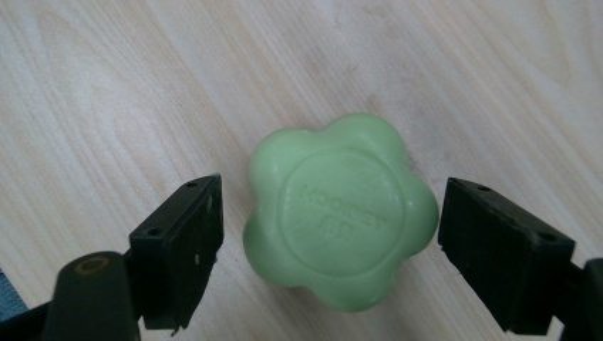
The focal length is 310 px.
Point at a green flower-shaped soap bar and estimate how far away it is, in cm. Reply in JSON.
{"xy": [344, 218], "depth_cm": 9.3}
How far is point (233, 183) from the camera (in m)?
0.128
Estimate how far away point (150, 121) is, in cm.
12.7
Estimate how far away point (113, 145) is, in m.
0.126
